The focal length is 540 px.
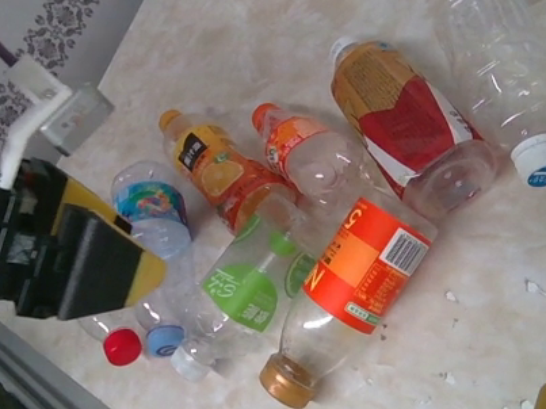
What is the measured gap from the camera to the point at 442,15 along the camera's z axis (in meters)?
0.403

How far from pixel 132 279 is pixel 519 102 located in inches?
10.39

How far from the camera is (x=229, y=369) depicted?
44.1 centimetres

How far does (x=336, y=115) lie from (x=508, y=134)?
183mm

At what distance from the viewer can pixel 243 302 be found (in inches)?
15.56

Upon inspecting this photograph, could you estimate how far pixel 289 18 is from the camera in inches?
23.52

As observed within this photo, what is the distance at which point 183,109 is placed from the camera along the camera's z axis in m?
0.643

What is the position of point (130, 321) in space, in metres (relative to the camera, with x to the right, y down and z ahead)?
(-0.137, 0.113, 0.510)

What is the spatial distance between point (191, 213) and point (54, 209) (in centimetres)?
24.1

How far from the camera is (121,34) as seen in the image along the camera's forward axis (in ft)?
2.921

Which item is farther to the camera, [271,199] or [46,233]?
[271,199]

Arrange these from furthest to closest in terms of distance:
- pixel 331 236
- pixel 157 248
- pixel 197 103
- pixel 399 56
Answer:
pixel 197 103 > pixel 157 248 > pixel 331 236 > pixel 399 56

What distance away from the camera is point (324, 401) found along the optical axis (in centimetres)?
38.2

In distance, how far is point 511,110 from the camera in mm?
340

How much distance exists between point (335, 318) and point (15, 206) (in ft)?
0.665

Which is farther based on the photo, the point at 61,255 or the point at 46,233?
the point at 46,233

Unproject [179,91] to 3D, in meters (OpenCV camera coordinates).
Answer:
(-0.117, -0.141, 0.665)

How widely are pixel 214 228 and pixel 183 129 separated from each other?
0.331 ft

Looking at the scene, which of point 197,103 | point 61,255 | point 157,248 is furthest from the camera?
point 197,103

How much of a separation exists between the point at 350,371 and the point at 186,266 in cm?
19.6

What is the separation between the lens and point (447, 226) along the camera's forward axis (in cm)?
38.4

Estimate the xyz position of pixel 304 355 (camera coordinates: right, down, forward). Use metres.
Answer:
(0.021, 0.103, 0.364)

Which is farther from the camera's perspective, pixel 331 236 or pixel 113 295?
pixel 331 236
